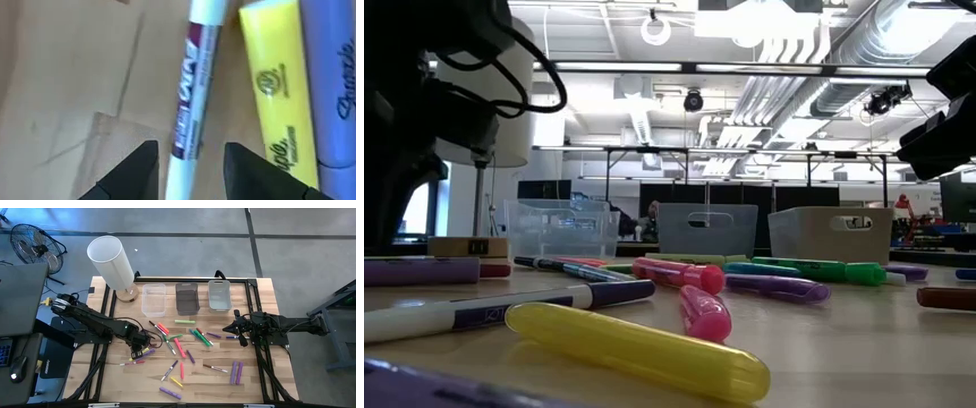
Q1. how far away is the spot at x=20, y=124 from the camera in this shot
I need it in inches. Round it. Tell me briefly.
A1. About 5 inches from the camera.

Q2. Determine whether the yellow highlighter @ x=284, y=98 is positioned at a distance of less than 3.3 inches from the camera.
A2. Nope.

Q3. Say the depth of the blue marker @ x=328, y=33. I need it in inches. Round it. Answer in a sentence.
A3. The blue marker @ x=328, y=33 sits about 4 inches away.

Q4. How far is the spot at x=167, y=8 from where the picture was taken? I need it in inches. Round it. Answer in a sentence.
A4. Its depth is about 5 inches.

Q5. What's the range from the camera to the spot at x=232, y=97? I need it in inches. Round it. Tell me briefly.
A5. Roughly 5 inches from the viewpoint.

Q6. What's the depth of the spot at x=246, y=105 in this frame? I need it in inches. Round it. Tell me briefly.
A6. Around 5 inches.

